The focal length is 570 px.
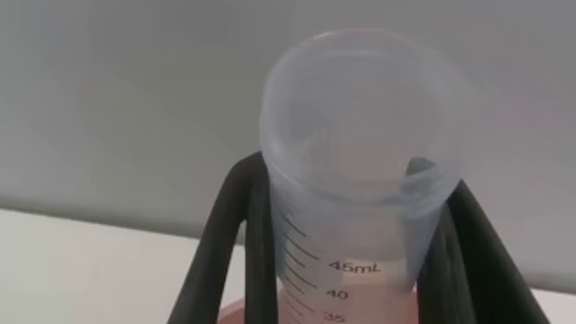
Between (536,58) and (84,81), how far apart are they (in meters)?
0.160

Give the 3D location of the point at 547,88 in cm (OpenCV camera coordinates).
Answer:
(9.0, -2.5, 19.7)

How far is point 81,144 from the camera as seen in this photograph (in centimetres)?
24.0

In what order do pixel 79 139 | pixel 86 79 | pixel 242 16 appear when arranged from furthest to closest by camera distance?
pixel 79 139, pixel 86 79, pixel 242 16

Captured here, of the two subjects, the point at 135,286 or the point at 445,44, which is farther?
the point at 135,286

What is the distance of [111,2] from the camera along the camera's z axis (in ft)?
0.620

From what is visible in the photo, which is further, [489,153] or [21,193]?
[21,193]

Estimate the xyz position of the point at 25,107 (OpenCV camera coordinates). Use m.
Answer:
(-0.104, -0.021, 0.228)

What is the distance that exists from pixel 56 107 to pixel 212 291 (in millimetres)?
164

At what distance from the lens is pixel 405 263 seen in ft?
0.338

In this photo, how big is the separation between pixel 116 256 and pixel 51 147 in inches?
2.15

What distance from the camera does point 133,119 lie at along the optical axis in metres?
0.226

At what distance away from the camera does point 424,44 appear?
0.620 feet

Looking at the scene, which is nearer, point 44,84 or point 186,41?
point 186,41

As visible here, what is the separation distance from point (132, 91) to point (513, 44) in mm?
135

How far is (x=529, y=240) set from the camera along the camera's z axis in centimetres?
25.8

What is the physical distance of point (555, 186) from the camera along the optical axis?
0.231 meters

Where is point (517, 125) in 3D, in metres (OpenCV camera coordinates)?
(0.085, -0.013, 0.210)

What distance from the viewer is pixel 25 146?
0.244 m

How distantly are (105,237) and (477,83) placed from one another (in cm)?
17.3

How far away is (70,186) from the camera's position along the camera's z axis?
259 mm

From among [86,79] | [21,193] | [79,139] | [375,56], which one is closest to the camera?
[375,56]

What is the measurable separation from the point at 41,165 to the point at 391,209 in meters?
0.203
